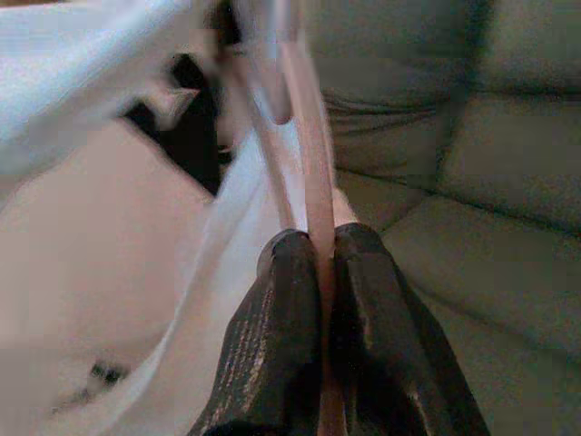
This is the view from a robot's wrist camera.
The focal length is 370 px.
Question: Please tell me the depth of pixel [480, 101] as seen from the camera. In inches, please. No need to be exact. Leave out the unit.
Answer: 31

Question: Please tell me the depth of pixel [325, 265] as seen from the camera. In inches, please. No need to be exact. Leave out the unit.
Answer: 3

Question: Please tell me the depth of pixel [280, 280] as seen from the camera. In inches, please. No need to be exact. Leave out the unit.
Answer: 3

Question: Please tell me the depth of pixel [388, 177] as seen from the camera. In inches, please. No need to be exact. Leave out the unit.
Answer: 34

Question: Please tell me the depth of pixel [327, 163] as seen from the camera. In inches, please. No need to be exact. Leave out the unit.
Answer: 4

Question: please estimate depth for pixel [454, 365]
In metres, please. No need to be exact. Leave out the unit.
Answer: 0.06

